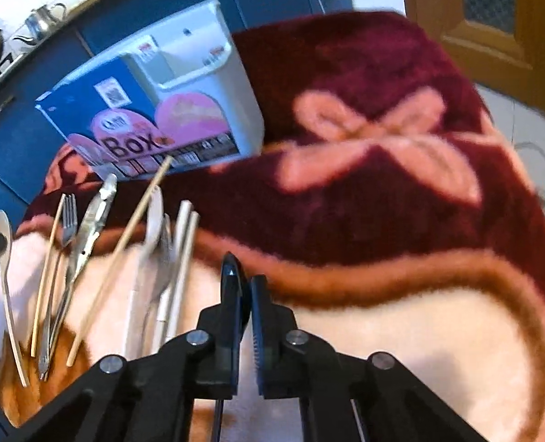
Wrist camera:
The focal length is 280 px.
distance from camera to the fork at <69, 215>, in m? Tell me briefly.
It's roughly 0.236 m from the lens.
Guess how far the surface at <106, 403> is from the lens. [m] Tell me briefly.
It's 0.043 m away.
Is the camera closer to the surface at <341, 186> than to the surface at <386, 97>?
yes
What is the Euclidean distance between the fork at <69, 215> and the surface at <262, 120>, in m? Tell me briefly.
The distance is about 0.220 m.
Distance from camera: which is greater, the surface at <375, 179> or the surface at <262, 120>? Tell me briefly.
I'd go with the surface at <262, 120>.
